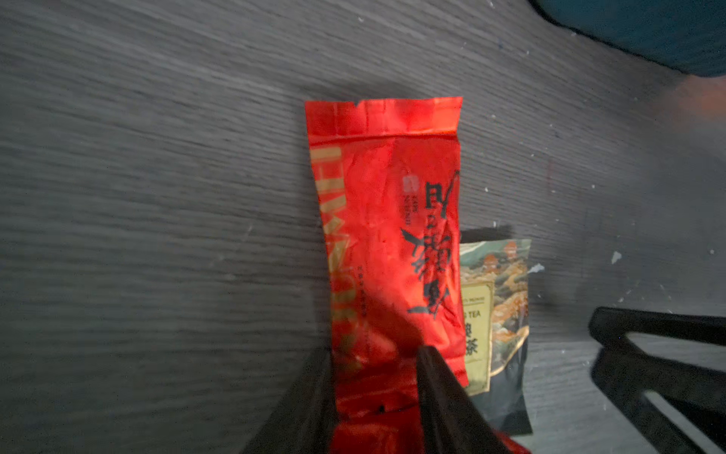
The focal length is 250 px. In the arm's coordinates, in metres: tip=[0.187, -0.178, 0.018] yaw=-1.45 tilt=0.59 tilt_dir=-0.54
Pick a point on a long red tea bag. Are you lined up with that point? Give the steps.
Long red tea bag: at (385, 220)
Going straight down, the gripper lands at: (367, 363)
Offset right in the image ~ 0.001 m
Offset up in the image ~ 0.051 m
Image right, in the arm's axes = (cos(yaw), sin(yaw)) = (cos(-1.45), sin(-1.45)) = (0.121, -0.993)
Image up, in the arm's axes = (-sin(yaw), cos(yaw)) = (0.993, 0.121)
Move = offset right * image right + offset up * image up = 0.001 * (0.121, -0.993) + 0.051 * (0.993, 0.121) = (0.051, 0.005) m
Goal = tip + move = (0.187, -0.178) + (0.051, 0.005) = (0.238, -0.173) m
Distance to move = sqrt(0.051**2 + 0.005**2) = 0.051 m
Lined up (within 0.02 m)? 0.051 >= 0.02, so no
